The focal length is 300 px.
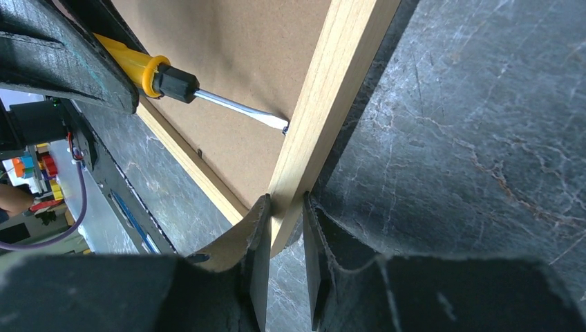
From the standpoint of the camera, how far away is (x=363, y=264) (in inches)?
2.70

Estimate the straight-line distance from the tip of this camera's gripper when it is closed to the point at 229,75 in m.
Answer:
0.073

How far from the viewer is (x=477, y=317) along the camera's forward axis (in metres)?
0.031

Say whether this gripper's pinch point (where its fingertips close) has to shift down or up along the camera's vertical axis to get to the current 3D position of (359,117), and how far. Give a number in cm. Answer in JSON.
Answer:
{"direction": "up", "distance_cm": 3.6}

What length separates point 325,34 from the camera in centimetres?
10.0

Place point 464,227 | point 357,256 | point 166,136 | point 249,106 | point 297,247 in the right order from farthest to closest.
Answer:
point 166,136 > point 297,247 > point 249,106 > point 464,227 > point 357,256

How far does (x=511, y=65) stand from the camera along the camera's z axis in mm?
81

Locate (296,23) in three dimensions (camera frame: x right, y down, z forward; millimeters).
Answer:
(2, -57, 119)

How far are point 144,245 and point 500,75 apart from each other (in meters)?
0.429

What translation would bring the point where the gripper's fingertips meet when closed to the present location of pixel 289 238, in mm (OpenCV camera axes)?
(1, 25, 26)

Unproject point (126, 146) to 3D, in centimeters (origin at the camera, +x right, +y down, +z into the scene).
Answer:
(-18.5, -2.3, 33.3)

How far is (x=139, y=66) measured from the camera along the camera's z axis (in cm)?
13.2

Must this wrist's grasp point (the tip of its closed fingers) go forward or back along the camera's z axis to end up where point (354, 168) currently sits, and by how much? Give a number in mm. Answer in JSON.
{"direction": "back", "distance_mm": 22}

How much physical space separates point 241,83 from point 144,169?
0.699ft

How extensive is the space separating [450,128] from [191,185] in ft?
0.664

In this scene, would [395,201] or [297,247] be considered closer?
[395,201]

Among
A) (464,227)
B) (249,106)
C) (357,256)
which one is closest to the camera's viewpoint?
(357,256)

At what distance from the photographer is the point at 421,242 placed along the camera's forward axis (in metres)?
0.117

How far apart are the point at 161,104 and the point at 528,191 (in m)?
0.232

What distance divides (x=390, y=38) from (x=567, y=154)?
6.1cm

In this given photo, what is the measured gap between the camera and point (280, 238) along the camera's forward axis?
0.160 metres

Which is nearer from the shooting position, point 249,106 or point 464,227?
point 464,227

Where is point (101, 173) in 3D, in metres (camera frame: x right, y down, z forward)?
(-0.289, 0.010, 0.450)

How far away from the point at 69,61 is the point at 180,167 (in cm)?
12.9

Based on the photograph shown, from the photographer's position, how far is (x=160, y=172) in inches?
11.24

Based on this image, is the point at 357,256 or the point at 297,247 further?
the point at 297,247

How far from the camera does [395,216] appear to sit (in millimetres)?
121
